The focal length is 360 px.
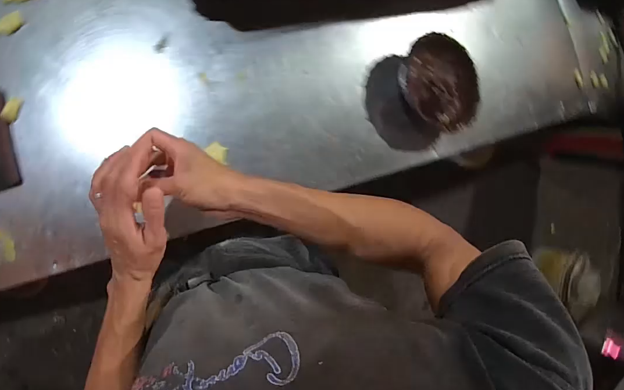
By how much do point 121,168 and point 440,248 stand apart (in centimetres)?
34.0

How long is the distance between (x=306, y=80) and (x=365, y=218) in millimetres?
364

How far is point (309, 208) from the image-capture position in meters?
0.387

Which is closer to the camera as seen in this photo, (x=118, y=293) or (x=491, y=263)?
(x=491, y=263)

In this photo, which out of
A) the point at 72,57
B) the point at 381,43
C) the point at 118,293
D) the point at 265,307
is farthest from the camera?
the point at 381,43

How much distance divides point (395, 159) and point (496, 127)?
0.342m

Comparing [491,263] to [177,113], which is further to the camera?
[177,113]

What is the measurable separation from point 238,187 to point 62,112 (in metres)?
0.423

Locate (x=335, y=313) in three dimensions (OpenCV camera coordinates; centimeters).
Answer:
(2.1, 9.3, 27.5)

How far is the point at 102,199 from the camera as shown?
0.330 metres

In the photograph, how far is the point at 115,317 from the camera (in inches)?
13.53

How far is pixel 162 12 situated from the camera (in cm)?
57.3

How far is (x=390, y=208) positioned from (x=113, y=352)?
358 millimetres

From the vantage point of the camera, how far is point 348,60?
2.245 ft

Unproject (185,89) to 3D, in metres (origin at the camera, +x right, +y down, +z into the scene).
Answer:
(-0.219, -0.192, 0.593)

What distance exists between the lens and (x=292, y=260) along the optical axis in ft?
1.723

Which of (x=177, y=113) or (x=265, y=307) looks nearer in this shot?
(x=265, y=307)

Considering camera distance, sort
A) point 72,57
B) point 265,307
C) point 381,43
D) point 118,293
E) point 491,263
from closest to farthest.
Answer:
point 491,263, point 265,307, point 118,293, point 72,57, point 381,43

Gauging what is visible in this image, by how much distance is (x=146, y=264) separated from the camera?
343mm

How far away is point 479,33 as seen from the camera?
0.789 m

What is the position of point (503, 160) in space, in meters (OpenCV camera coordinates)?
(1.274, -0.233, 2.105)

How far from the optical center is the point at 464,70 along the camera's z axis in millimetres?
712

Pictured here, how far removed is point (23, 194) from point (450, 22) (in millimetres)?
1004
